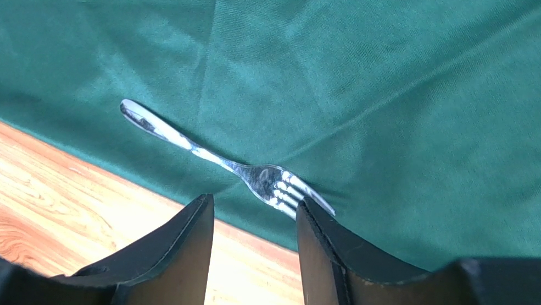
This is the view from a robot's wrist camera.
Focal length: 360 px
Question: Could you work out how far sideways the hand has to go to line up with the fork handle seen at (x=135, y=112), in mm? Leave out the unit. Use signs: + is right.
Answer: -83

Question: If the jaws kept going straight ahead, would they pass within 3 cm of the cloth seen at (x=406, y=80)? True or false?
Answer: false

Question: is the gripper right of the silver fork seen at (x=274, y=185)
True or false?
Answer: false

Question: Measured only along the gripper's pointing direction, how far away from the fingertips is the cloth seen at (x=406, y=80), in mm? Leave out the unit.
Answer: 63

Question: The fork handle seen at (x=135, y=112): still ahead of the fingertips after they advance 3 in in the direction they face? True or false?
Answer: true

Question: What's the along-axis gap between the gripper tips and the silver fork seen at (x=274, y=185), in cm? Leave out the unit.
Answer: 4.3

